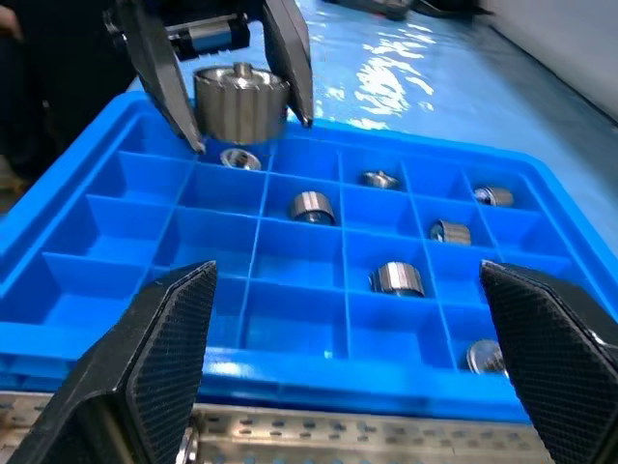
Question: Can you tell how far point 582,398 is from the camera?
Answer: Along the camera's viewing axis, point 582,398 is 6 cm out.

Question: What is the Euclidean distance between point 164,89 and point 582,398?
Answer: Measured point to point, point 164,89 and point 582,398 are 14 cm apart.

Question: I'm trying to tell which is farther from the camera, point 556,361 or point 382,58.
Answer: Given point 556,361 and point 382,58, the farther one from the lens is point 382,58.

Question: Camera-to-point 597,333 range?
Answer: Along the camera's viewing axis, point 597,333 is 6 cm out.

